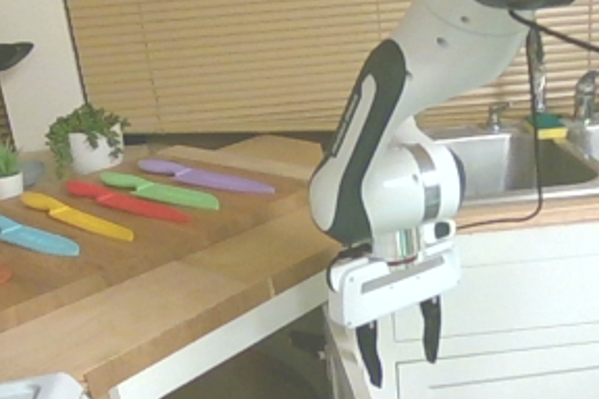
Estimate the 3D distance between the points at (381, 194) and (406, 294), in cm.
21.9
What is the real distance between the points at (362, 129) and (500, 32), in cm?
17.1
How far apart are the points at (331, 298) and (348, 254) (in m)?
0.059
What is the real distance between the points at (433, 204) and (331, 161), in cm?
12.9
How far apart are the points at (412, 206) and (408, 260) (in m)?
0.148
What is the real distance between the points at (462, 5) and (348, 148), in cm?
20.2
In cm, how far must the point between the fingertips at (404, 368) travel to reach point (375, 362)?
6.2
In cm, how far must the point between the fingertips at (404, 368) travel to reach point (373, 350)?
7.5
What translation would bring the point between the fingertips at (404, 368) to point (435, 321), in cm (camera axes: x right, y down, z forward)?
4.3, -6.5, 0.4
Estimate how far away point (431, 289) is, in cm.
109.7
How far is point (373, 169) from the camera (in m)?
0.853
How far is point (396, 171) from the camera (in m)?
0.906
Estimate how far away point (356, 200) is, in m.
0.876
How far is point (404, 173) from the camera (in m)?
0.908
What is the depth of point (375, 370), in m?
1.083
